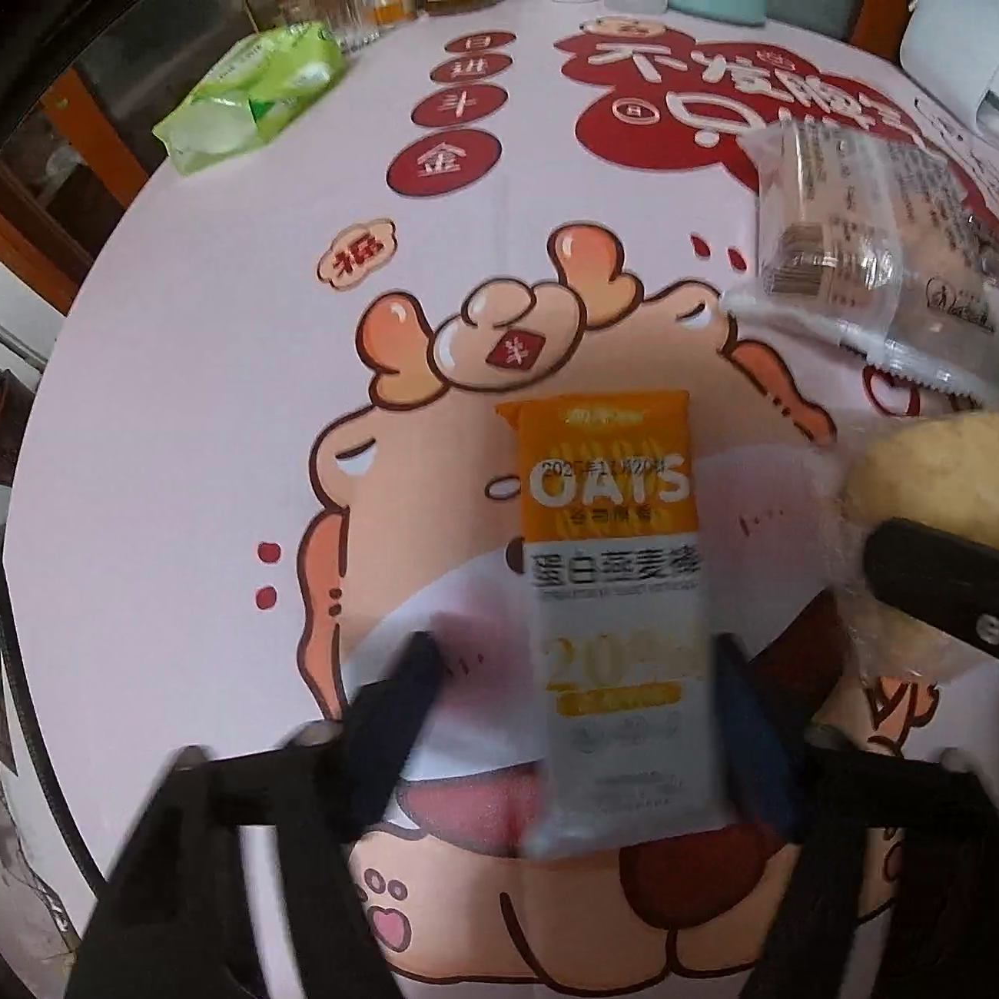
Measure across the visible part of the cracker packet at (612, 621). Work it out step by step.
Physical size ≈ 4.1 cm
Edge pixels: (529, 629), (705, 613)
Apparent size = √((705 − 529)² + (629 − 613)²) = 177 px
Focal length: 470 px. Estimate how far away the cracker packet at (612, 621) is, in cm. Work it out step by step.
Depth = focal length × physical size / apparent size = 470 × 4.1 / 177 = 10.9 cm
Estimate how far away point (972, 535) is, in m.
0.075
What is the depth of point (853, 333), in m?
0.118
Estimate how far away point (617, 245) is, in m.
0.152
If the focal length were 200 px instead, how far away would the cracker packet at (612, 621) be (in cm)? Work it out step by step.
Depth = focal length × physical size / apparent size = 200 × 4.1 / 177 = 4.6 cm
